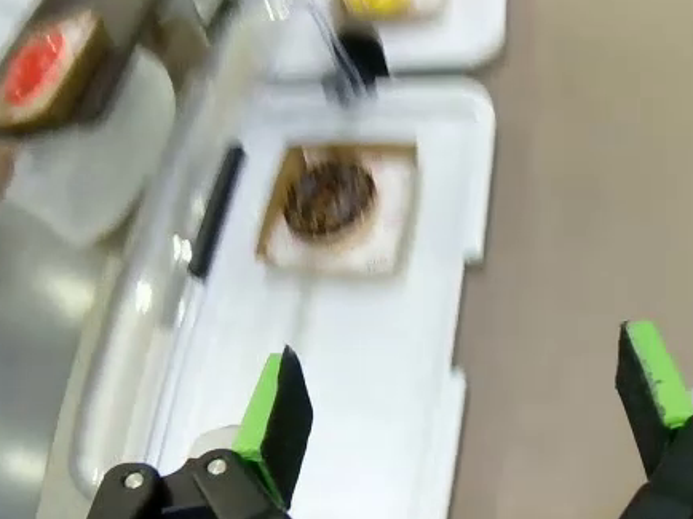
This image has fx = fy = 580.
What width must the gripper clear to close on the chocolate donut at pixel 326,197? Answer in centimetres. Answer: 9.0 centimetres
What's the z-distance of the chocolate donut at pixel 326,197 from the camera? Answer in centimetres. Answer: 54.0 centimetres
